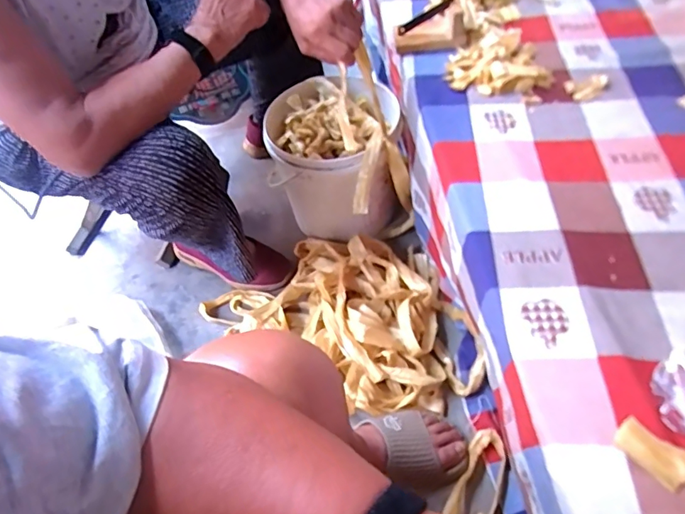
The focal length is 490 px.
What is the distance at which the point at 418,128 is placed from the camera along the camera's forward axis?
69.9 centimetres

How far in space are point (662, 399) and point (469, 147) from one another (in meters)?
0.350

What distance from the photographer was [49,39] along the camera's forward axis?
0.619 meters

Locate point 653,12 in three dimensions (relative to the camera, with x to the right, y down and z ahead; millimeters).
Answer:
(482, -378, 754)

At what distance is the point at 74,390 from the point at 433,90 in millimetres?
604

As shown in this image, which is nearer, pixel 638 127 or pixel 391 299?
pixel 638 127

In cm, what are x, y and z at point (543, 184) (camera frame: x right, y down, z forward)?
(24.2, -8.7, 58.6)

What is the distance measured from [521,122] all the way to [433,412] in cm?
45.7

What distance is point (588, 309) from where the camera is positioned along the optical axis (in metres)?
0.474

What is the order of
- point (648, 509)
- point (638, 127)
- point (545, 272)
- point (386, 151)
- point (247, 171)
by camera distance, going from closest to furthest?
point (648, 509) < point (545, 272) < point (638, 127) < point (386, 151) < point (247, 171)

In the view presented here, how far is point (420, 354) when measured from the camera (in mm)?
796

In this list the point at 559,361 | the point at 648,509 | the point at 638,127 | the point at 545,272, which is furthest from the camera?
the point at 638,127

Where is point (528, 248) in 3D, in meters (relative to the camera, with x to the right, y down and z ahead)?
(0.198, -0.009, 0.520)

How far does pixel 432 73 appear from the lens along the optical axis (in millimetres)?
718

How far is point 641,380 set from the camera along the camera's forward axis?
426 millimetres

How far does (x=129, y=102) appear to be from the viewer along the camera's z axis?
0.568 meters

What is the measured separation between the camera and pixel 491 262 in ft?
1.724

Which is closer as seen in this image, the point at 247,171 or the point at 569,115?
the point at 569,115

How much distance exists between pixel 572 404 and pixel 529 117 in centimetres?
38.8

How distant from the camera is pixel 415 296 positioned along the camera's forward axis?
0.861 meters

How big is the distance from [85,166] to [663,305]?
2.146ft

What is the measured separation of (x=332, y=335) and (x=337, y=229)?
23.8 cm

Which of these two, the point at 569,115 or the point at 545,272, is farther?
the point at 569,115
